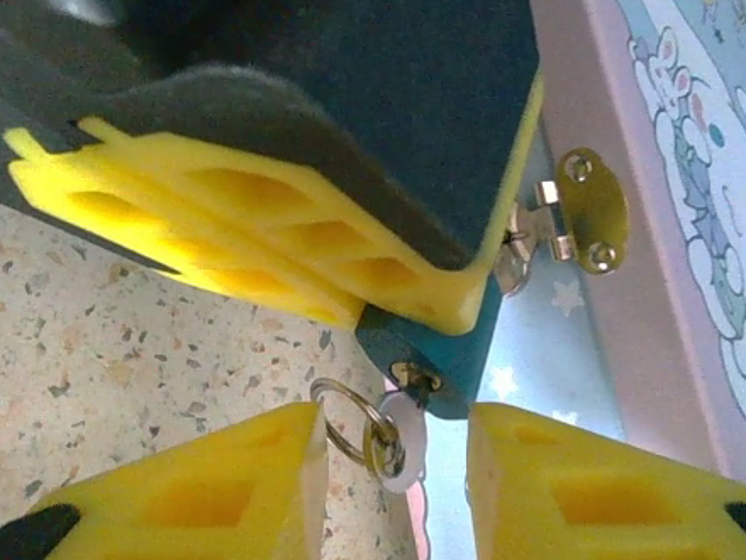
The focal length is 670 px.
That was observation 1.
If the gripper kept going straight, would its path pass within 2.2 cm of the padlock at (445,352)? yes
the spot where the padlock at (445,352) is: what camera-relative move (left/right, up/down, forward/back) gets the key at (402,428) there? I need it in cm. 0.6 cm right, 1.1 cm up, 0.1 cm back
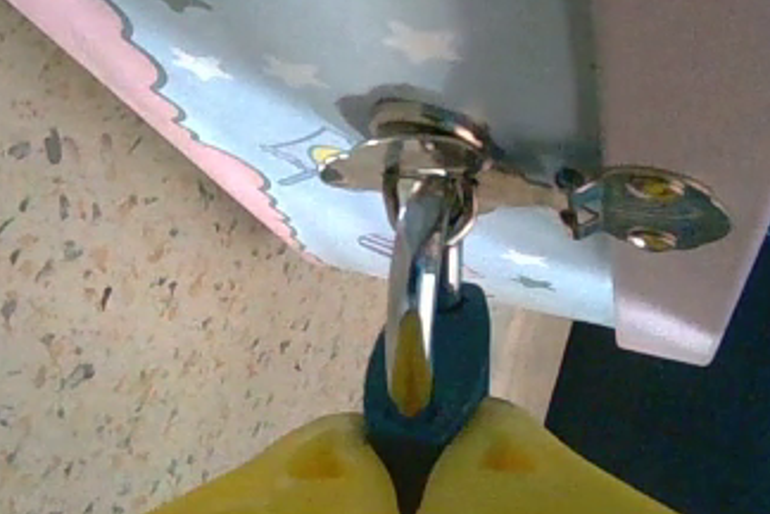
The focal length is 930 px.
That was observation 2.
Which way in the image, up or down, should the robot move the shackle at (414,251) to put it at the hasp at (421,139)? up
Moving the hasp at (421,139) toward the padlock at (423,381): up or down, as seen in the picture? down
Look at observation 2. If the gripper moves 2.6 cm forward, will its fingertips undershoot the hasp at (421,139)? no
